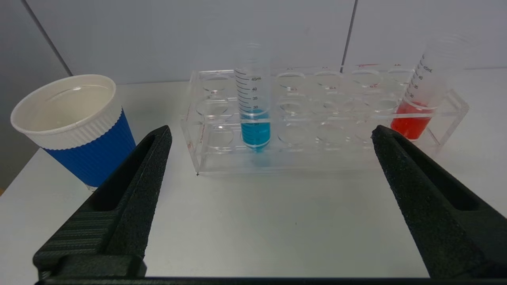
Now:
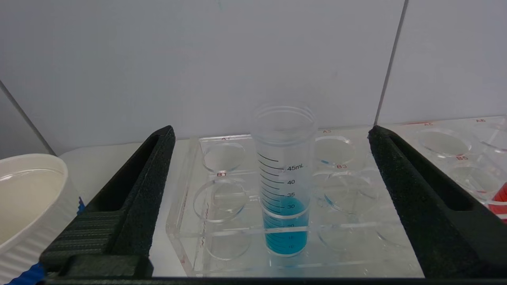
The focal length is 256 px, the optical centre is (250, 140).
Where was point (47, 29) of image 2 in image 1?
out of view
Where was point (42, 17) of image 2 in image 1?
out of view
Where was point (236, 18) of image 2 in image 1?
out of view
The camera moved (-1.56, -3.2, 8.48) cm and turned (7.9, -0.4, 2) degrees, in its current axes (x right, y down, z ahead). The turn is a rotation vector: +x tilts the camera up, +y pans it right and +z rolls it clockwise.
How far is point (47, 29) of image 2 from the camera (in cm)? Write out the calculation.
Same point in image 1: out of view, so can't triangulate
Estimated depth ≈ 24.5 cm
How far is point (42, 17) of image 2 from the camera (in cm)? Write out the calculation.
Same point in image 1: out of view, so can't triangulate
Estimated depth ≈ 23.8 cm
